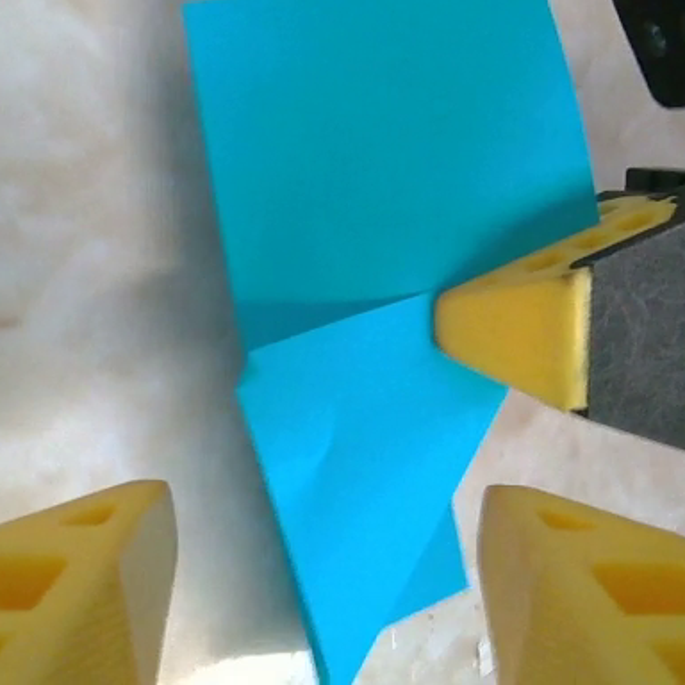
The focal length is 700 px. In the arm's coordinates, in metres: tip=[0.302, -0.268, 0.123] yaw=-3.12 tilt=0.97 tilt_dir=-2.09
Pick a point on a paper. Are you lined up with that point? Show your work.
Paper: pixel (391, 115)
Spot straight below the gripper: (67, 508)
Error right in the image ≈ 0.049 m
Error up in the image ≈ 0.097 m
Image right, in the arm's axes = (cos(yaw), sin(yaw)) = (cos(-3.12), sin(-3.12)) = (-1.000, -0.022)
Image up, in the arm's axes = (-sin(yaw), cos(yaw)) = (0.022, -1.000)
Move = error right × image right + error up × image up = 0.049 × (-1.000, -0.022) + 0.097 × (0.022, -1.000) = (-0.047, -0.098) m
New position = tip + move = (0.302, -0.268) + (-0.047, -0.098) = (0.255, -0.366) m
Length of the move = √((-0.047)² + (-0.098)²) = 0.109 m
Lined up (within 0.02 m)? 0.109 ≥ 0.02, so no
